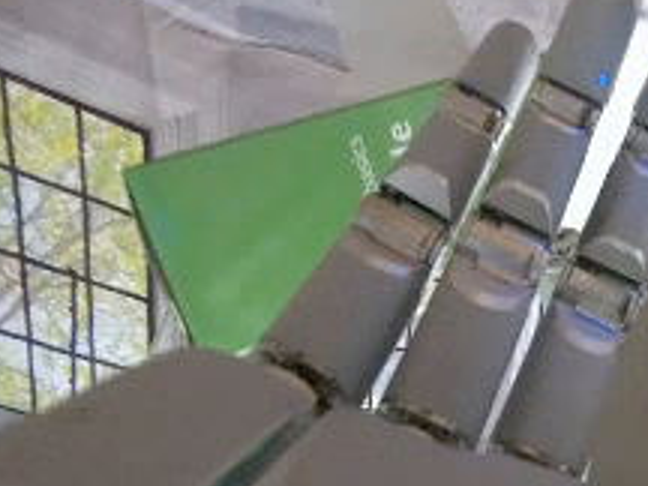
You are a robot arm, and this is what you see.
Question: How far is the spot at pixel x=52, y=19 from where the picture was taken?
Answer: 25.3 inches.

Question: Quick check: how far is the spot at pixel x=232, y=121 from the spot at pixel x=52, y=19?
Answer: 5.7 inches.

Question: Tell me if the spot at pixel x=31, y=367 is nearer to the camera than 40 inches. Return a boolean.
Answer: True

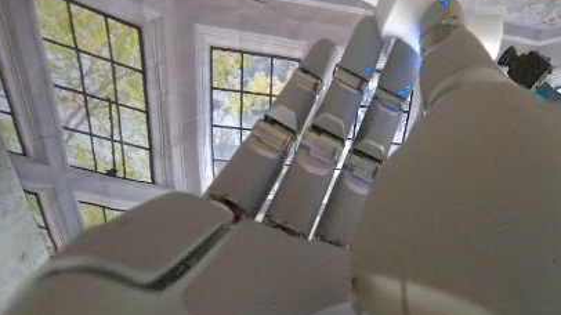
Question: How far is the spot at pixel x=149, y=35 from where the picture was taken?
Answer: 24.2 inches.

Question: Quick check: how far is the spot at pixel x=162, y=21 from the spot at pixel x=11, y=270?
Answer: 29.6 inches.

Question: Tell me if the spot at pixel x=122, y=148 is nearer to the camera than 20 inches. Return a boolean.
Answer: False

